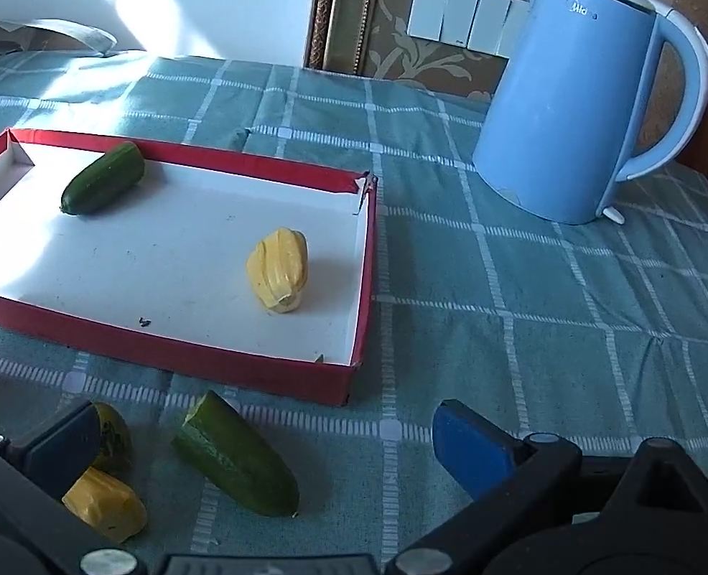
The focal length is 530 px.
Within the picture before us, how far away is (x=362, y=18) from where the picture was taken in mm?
654

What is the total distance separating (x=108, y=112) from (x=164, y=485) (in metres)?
0.397

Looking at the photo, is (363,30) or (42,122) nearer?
(42,122)

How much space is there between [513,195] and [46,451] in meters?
0.478

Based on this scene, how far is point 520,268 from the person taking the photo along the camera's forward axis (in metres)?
0.430

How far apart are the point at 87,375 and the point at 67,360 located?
1.6 centimetres

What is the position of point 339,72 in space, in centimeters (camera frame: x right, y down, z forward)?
(-1.4, -29.7, 70.4)

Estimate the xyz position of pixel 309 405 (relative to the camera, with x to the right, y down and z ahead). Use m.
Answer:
(-0.024, 0.066, 0.295)

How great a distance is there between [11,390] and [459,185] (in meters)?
0.415

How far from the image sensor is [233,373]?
0.910 ft

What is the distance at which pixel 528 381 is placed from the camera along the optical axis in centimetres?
34.1

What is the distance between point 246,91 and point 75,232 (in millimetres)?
297

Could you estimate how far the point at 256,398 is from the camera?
0.290 meters

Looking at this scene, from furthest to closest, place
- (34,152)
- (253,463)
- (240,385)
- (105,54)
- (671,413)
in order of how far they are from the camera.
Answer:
1. (105,54)
2. (34,152)
3. (671,413)
4. (240,385)
5. (253,463)

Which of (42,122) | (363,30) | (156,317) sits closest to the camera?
(156,317)

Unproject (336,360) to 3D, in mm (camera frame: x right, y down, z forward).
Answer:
(-10, 43, 315)

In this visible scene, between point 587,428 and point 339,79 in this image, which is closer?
point 587,428

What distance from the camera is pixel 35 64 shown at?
54.6 centimetres

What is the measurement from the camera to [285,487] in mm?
234

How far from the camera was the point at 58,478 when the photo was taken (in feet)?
0.306

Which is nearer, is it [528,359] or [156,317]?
[156,317]

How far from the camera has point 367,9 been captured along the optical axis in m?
0.646

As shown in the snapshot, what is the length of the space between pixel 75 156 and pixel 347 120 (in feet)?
0.930
